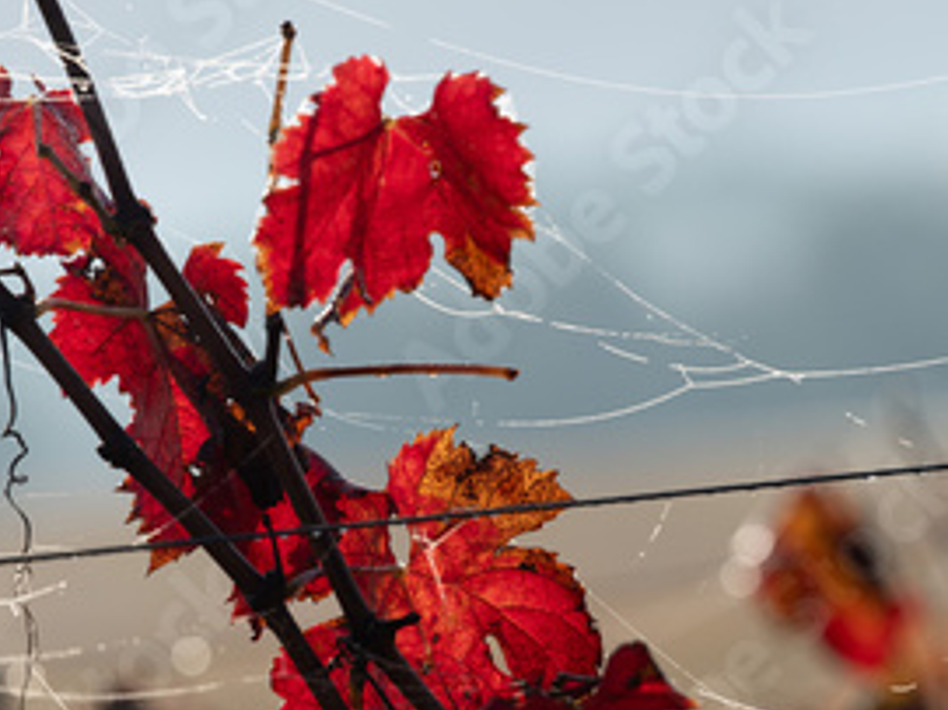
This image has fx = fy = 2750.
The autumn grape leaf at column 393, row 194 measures 9.5 cm across.
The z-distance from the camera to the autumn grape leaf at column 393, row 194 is 92.3 cm.
